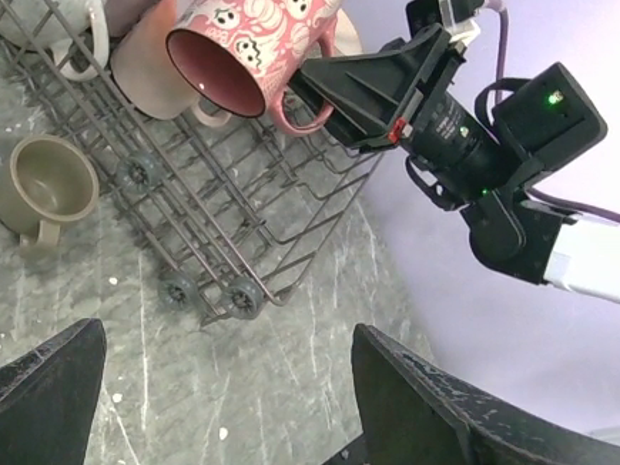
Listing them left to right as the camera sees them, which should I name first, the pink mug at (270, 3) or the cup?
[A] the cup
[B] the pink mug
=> [A]
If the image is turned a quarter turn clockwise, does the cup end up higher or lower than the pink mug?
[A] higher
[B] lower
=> [A]
